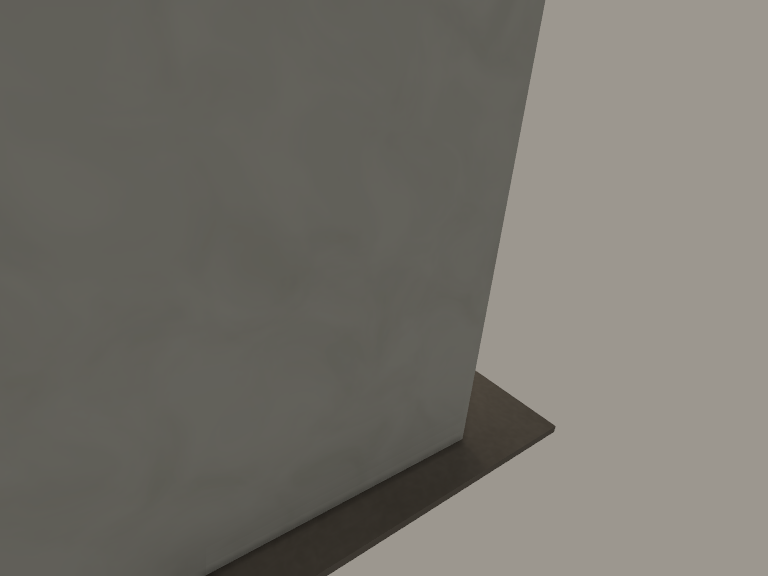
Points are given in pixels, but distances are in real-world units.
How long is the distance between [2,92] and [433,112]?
1.17 meters

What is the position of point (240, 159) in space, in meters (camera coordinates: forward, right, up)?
(1.068, -0.410, 0.368)

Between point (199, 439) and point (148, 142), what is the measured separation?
3.193 ft

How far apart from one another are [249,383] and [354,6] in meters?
1.26

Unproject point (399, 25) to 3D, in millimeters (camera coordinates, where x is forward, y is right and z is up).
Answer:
(1190, 49, 837)

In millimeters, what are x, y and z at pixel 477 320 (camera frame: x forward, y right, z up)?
(1993, 499, -174)

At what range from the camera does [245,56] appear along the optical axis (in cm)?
98.7

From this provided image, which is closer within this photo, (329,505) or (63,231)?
(63,231)

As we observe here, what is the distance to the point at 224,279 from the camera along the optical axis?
1.16 m

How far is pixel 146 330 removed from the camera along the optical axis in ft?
3.57

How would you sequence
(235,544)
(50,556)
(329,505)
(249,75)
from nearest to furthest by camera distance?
1. (249,75)
2. (50,556)
3. (235,544)
4. (329,505)

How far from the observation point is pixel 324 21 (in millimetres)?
1064

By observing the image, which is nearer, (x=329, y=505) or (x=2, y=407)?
(x=2, y=407)

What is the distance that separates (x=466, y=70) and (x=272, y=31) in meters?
0.73

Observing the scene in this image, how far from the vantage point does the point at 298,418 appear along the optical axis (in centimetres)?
153.2

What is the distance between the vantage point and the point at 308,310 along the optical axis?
4.512 feet

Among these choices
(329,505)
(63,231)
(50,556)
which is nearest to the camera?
(63,231)

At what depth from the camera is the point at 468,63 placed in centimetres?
138.8

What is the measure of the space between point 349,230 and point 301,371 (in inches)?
22.77

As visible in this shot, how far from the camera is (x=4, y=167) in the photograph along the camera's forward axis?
2.660 feet

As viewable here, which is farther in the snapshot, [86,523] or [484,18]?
[484,18]

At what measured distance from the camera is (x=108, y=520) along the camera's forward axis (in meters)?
1.23

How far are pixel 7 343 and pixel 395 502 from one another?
169.9 cm
